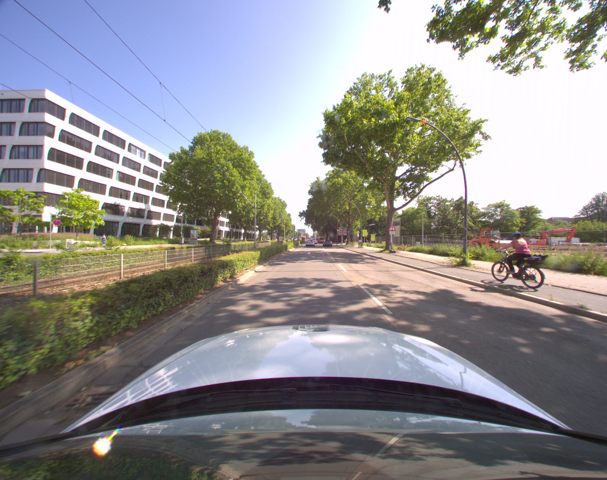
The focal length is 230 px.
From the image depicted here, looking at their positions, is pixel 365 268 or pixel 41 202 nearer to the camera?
pixel 365 268

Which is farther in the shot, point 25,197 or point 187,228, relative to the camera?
point 187,228

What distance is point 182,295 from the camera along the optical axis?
16.6ft

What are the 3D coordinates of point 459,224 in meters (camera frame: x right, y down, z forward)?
(31.36, -2.94, 47.00)

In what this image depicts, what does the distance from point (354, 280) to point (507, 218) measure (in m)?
60.0

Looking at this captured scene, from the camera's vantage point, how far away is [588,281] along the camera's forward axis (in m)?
7.69

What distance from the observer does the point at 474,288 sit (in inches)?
291

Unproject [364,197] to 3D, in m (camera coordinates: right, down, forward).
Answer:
(10.20, -7.24, 40.55)

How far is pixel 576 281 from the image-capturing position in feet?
25.2

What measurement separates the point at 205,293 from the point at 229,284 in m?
1.20

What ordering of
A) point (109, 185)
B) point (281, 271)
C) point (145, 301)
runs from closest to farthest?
1. point (145, 301)
2. point (281, 271)
3. point (109, 185)

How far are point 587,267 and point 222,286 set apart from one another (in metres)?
14.7

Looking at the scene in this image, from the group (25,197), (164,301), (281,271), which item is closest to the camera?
(164,301)

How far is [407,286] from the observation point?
23.9 ft

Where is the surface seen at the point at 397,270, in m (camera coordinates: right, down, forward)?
(4.42, 1.55, 11.15)

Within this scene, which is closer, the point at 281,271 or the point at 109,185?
the point at 281,271

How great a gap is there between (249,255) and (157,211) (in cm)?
6180

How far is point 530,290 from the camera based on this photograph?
21.6 feet

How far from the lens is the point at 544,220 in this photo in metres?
52.4

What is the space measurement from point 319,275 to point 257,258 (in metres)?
4.78

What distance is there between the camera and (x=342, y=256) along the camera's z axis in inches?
748

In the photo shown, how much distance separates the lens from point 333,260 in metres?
15.3

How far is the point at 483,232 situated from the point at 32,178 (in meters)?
64.0
